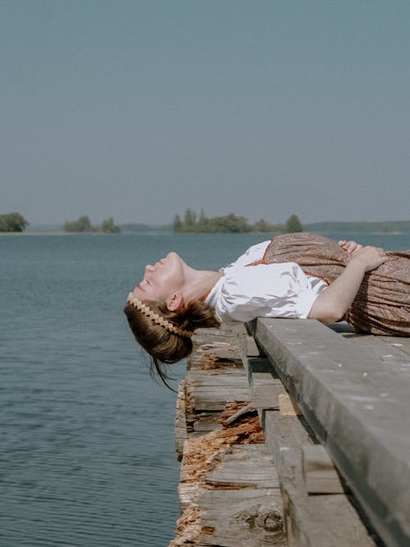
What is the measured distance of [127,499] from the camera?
9.12m

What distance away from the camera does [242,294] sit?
431 centimetres

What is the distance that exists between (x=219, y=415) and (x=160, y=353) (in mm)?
1806

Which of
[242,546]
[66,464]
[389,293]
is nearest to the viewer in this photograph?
[242,546]

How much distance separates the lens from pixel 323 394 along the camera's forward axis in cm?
229

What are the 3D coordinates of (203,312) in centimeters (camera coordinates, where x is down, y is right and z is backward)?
(19, -1, -460)

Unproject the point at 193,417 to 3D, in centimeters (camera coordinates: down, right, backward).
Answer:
(99, -8, -643)

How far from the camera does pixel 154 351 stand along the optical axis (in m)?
4.61

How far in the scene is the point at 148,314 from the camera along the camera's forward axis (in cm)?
457

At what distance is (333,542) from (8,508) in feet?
24.4

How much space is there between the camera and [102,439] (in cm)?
1159

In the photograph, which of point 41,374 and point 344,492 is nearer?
point 344,492

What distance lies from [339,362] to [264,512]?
38.4 inches

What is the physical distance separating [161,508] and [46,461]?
7.62 ft

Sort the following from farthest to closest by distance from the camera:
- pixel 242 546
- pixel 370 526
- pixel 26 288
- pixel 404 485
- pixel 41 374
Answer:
pixel 26 288, pixel 41 374, pixel 242 546, pixel 370 526, pixel 404 485

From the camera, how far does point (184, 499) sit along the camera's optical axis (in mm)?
3869

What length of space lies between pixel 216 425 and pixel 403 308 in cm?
196

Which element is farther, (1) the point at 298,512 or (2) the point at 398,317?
(2) the point at 398,317

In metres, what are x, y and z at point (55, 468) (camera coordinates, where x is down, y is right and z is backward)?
(2.17, -1.66, -10.41)

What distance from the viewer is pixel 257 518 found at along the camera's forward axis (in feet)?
11.2

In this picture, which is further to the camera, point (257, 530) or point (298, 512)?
point (257, 530)

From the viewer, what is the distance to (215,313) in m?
4.58

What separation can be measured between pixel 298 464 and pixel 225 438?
7.37 feet
